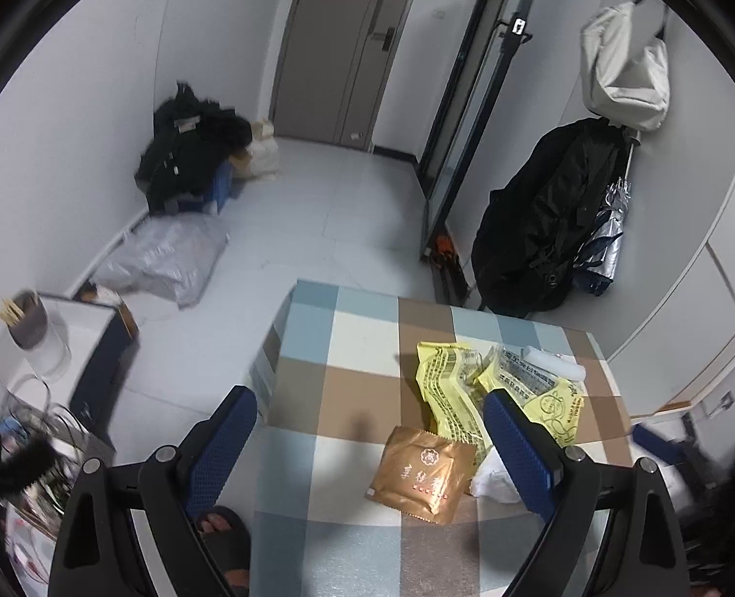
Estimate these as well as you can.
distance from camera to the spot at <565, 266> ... 45 centimeters
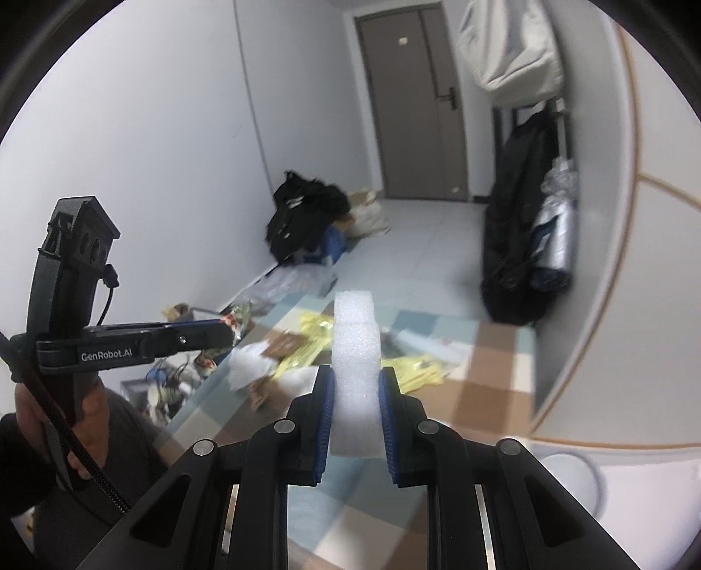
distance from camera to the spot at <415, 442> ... 7 centimeters
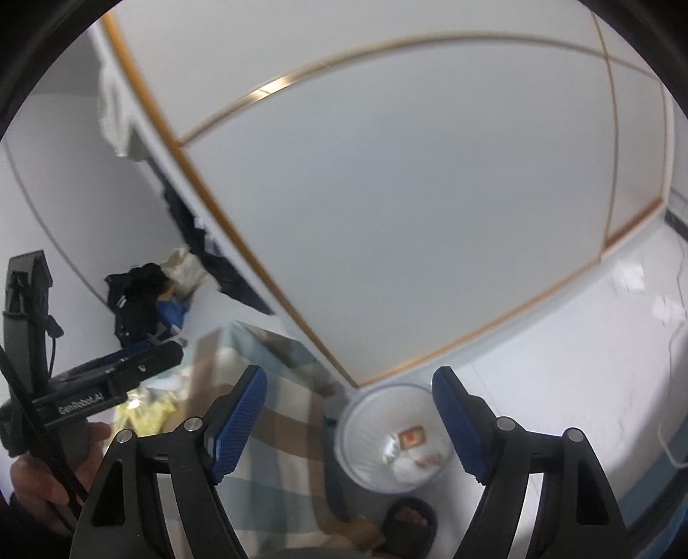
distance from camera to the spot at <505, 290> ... 48 centimeters
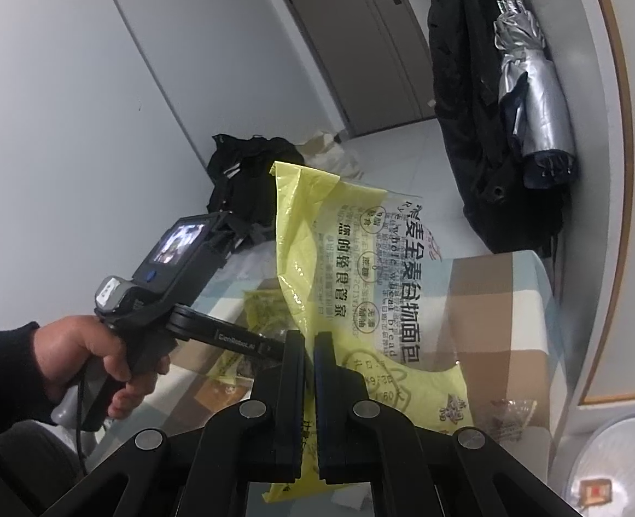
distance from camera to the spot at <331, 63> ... 221 centimeters
